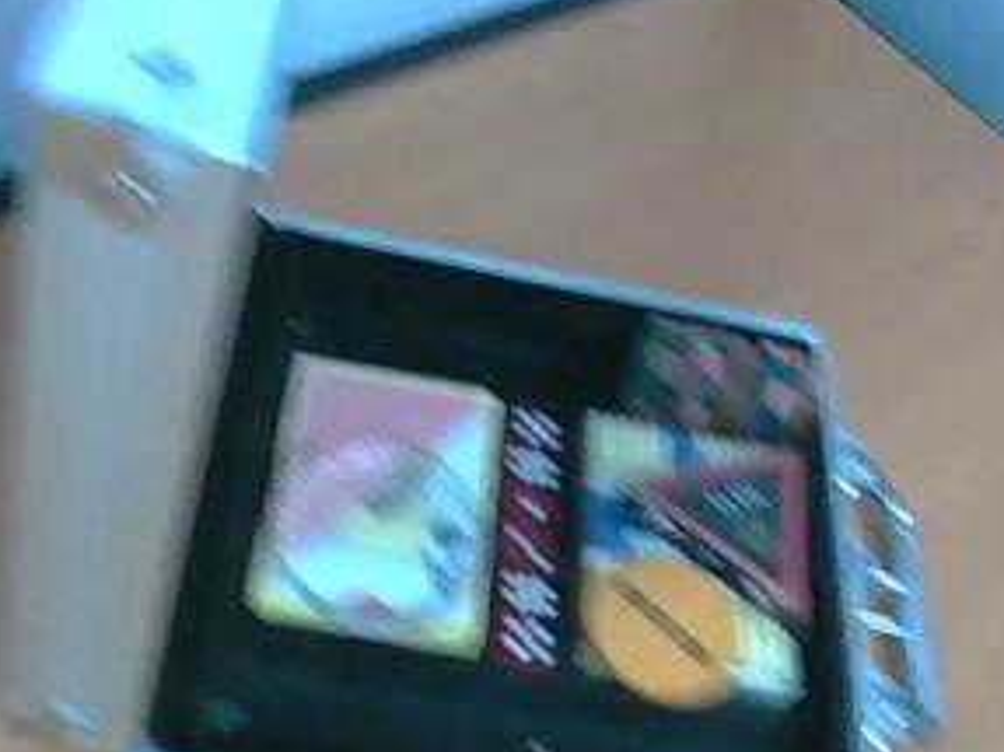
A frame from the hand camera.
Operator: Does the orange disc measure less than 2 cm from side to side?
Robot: No
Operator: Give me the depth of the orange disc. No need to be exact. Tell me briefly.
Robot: About 41 cm from the camera.
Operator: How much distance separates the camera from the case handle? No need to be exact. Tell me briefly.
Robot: Depth: 45 cm.
